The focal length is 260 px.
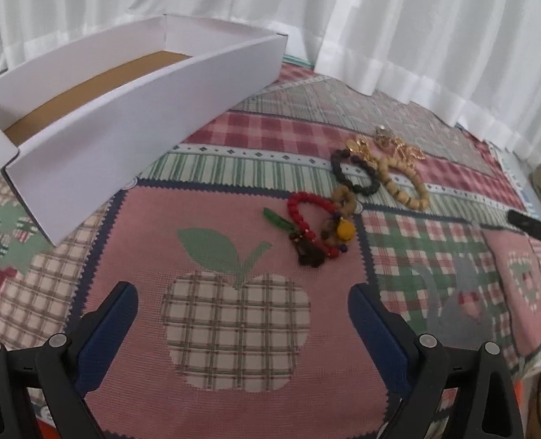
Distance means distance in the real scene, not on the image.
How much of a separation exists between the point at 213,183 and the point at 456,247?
31.9 centimetres

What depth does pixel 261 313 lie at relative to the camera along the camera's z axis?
0.191 m

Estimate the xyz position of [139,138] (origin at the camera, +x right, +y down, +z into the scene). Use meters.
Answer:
(-0.126, -0.080, 0.225)

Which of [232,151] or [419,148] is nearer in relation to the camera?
[232,151]

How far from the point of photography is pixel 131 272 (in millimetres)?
187

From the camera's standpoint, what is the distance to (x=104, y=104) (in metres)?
0.162

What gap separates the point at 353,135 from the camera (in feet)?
1.283

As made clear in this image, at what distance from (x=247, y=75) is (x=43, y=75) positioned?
0.358 m

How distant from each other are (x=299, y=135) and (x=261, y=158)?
8.5 cm

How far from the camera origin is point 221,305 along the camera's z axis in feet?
0.617

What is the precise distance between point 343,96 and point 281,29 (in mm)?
263

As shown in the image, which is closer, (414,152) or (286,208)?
(286,208)

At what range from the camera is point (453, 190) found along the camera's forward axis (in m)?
0.366

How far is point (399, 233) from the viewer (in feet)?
0.909

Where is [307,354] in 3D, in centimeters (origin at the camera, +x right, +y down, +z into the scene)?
(3.0, 9.9, 17.5)

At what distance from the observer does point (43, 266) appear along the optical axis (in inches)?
6.45

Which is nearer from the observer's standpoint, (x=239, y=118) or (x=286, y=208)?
(x=286, y=208)

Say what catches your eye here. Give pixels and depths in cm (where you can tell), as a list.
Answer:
- red bead bracelet (305, 212)
- tan wooden bead bracelet (405, 185)
- black bead bracelet (354, 174)
- white open box (141, 87): 19.0 cm
